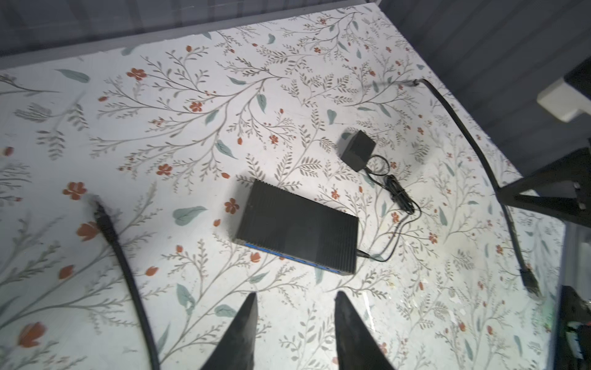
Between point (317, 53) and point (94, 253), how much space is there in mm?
423

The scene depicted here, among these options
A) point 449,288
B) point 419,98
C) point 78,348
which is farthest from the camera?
point 419,98

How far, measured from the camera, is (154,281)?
0.634 ft

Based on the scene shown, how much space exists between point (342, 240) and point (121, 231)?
0.750 feet

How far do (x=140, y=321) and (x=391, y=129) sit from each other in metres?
0.436

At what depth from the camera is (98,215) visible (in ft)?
0.605

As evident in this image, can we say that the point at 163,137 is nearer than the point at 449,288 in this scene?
Yes

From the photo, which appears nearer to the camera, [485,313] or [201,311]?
[201,311]

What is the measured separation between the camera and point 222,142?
0.265 metres

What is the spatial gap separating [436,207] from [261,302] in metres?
0.326

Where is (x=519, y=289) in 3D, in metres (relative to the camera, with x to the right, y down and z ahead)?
(0.392, 0.171, 0.363)

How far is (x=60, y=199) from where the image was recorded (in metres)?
0.190

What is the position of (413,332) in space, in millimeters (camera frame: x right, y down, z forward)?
(151, 178, 266)

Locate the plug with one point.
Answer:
(531, 284)

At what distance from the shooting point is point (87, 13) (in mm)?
252

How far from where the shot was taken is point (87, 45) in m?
0.255

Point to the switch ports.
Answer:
(289,256)

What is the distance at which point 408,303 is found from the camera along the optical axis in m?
0.278

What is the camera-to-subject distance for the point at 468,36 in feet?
1.621
